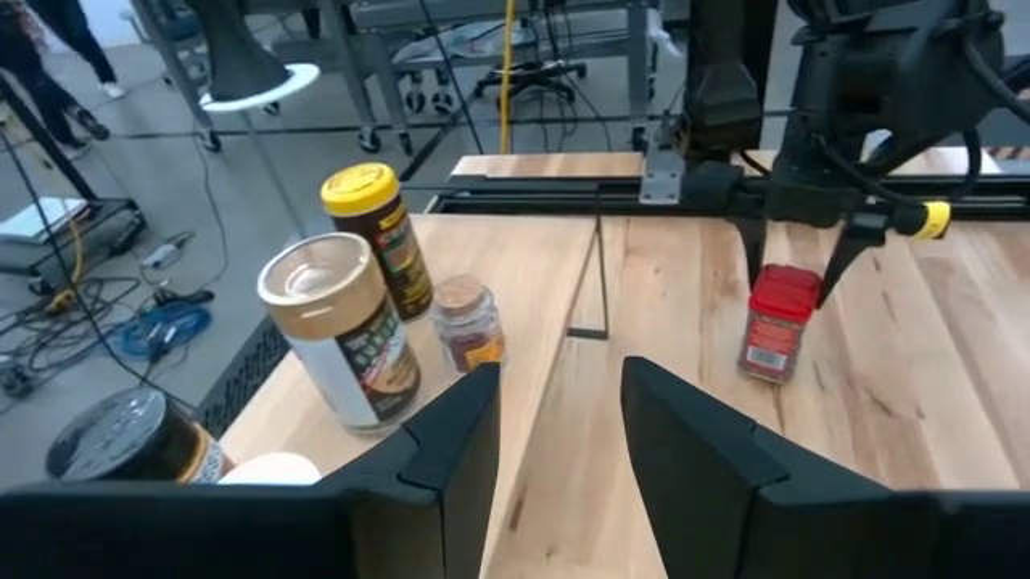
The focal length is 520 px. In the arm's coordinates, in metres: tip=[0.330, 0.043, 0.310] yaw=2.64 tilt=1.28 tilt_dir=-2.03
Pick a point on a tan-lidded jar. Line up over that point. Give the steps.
Tan-lidded jar: at (327, 299)
Going straight down, the gripper lands: below the picture
Error right in the picture ≈ -0.108 m
Error up in the picture ≈ 0.116 m
Picture right, in the arm's axes = (cos(yaw), sin(yaw)) = (cos(2.64), sin(2.64)) = (-0.877, 0.481)
Picture up, in the arm's axes = (-sin(yaw), cos(yaw)) = (-0.481, -0.877)
Move = error right × picture right + error up × picture up = -0.108 × (-0.877, 0.481) + 0.116 × (-0.481, -0.877) = (0.039, -0.154) m
New position = tip + move = (0.330, 0.043) + (0.039, -0.154) = (0.369, -0.111) m
Distance to move = √(0.039² + (-0.154)²) = 0.159 m
Lined up already (within 0.02 m)? 0.159 ≥ 0.02, so no
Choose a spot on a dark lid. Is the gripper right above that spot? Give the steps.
Dark lid: at (102, 444)
Going straight down, the gripper lands: below the picture
Error right in the picture ≈ -0.173 m
Error up in the picture ≈ 0.043 m
Picture right, in the arm's axes = (cos(yaw), sin(yaw)) = (cos(2.64), sin(2.64)) = (-0.877, 0.481)
Picture up, in the arm's axes = (-sin(yaw), cos(yaw)) = (-0.481, -0.877)
Move = error right × picture right + error up × picture up = -0.173 × (-0.877, 0.481) + 0.043 × (-0.481, -0.877) = (0.131, -0.121) m
New position = tip + move = (0.330, 0.043) + (0.131, -0.121) = (0.461, -0.078) m
Distance to move = √(0.131² + (-0.121)²) = 0.178 m
Lined up (within 0.02 m)? 0.178 ≥ 0.02, so no
